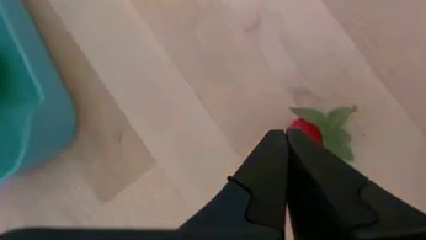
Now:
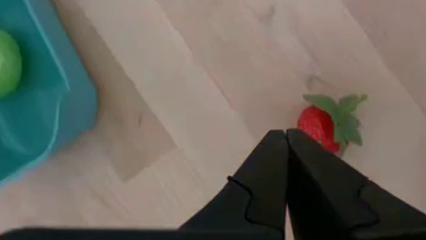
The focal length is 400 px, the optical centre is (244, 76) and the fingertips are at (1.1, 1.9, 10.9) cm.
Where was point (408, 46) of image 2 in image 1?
[398, 55]
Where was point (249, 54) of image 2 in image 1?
[233, 66]
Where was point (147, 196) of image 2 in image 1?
[126, 217]
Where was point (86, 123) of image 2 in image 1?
[63, 142]
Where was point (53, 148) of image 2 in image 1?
[23, 164]
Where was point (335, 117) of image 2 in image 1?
[324, 131]
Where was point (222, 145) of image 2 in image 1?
[205, 162]
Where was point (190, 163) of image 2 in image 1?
[172, 181]
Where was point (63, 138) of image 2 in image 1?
[36, 155]
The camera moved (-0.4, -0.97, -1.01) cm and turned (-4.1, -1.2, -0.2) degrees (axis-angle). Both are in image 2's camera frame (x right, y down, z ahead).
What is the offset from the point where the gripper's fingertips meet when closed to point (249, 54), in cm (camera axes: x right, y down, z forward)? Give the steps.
In image 1: (233, 66)
Lens distortion: small
With the camera's turn undone = (233, 66) rotated by (4.1, 1.2, 0.2) degrees = (241, 37)
Parallax in y = 37 - 54 = -17 px
Pixels from centre = 37 - 76 = -39 px
Depth = (focal length · move down - pixels from centre · move ahead) / parallax = (400 · (-0.97) - (-39) · (-1.01)) / (-17) = (-388 - 39.39) / (-17) = -427.39 / (-17) = 25.1 cm
Right of the camera = (x - centre x) · depth / focal length = (249 - 244) · 25.1 / 400 = 0.3 cm
Down from the camera = (y - centre y) · depth / focal length = (54 - 76) · 25.1 / 400 = -1.4 cm
From the fingertips = (right, down, depth) - fingertips = (0.3, -1.4, 25.1) - (1.1, 1.9, 10.9) = (-0.8, -3.3, 14.2) cm
Would closing now pinch that exact spot? no
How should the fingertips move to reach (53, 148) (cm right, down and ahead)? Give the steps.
In image 1: (23, 164)
Lens distortion: small
With the camera's turn undone = (23, 164) rotated by (4.1, 1.2, 0.2) degrees = (36, 133)
Parallax in x = 36 - 53 = -17 px
Pixels from centre = 36 - 244 = -208 px
Depth = (focal length · move right - pixels from centre · move ahead) / parallax = (400 · (-0.4) - (-208) · (-1.01)) / (-17) = (-160 - 210.08) / (-17) = -370.08 / (-17) = 21.8 cm
Right of the camera = (x - centre x) · depth / focal length = (53 - 244) · 21.8 / 400 = -10.4 cm
Down from the camera = (y - centre y) · depth / focal length = (148 - 76) · 21.8 / 400 = 3.9 cm
From the fingertips = (right, down, depth) - fingertips = (-10.4, 3.9, 21.8) - (1.1, 1.9, 10.9) = (-11.5, 2.0, 10.9) cm
Would closing now pinch that exact spot? no
